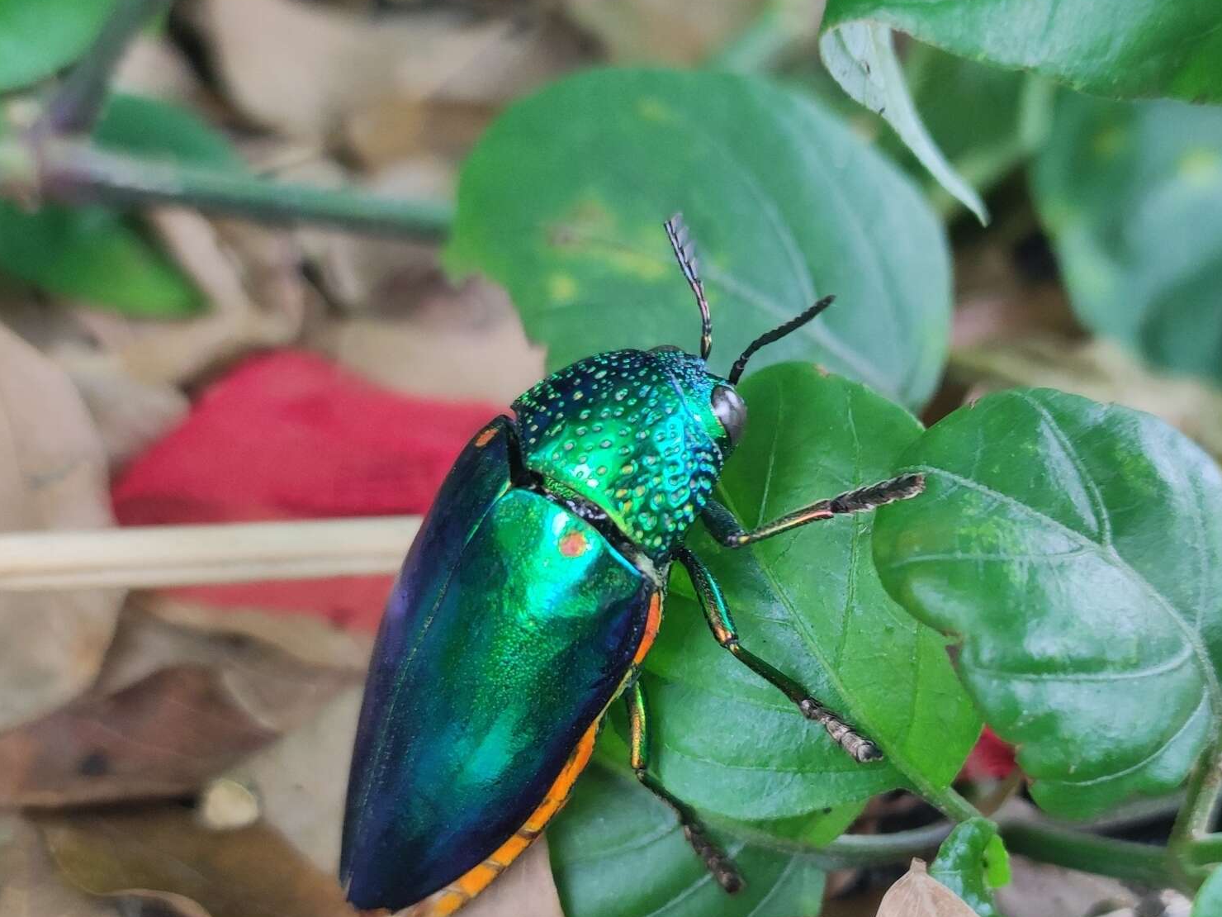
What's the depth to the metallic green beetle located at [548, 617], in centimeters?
11.2 centimeters.
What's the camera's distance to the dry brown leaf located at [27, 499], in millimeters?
127 millimeters.
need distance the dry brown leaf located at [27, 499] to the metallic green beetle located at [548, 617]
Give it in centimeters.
4.2 centimeters.
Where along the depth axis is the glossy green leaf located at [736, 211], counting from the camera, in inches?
4.9 inches.
